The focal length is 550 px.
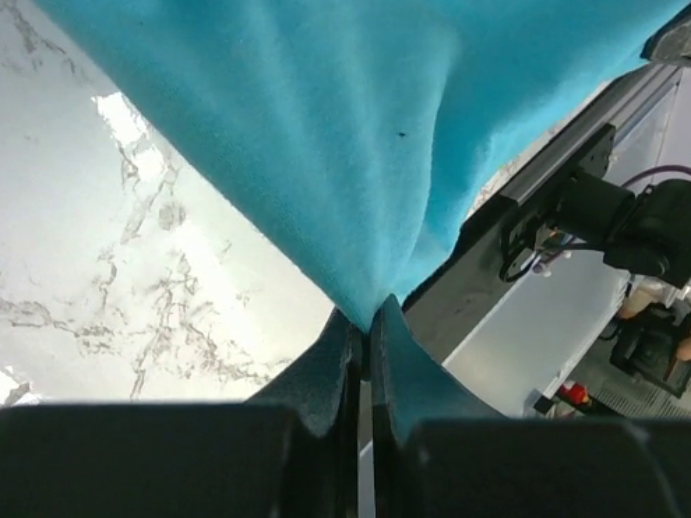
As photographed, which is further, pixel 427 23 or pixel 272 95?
pixel 427 23

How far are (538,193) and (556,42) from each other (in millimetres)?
329

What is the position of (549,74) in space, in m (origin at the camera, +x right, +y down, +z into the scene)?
(0.071, -0.064, 0.184)

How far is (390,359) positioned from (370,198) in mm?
61

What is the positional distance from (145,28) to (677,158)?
2.639 ft

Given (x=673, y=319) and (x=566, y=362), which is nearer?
(x=566, y=362)

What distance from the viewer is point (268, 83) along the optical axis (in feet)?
0.488

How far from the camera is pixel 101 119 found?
0.199 metres

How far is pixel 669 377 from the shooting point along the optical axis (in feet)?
10.825

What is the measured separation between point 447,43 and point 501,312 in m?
0.453

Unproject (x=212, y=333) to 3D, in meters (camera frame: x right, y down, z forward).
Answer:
(-0.069, 0.038, 0.292)

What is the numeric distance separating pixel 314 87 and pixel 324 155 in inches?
0.84

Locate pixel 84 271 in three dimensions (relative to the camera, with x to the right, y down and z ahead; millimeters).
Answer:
(-104, 5, 224)

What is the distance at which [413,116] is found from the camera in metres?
0.165

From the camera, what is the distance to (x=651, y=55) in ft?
0.649

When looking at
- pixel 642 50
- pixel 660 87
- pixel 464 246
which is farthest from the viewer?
pixel 660 87

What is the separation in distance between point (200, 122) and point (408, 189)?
0.058 m

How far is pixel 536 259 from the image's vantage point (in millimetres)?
575

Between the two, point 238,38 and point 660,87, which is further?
point 660,87

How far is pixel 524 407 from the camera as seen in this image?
853 millimetres

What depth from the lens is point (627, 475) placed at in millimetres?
31

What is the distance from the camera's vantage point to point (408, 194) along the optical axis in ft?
0.492

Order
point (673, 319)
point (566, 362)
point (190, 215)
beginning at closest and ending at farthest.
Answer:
point (190, 215), point (566, 362), point (673, 319)
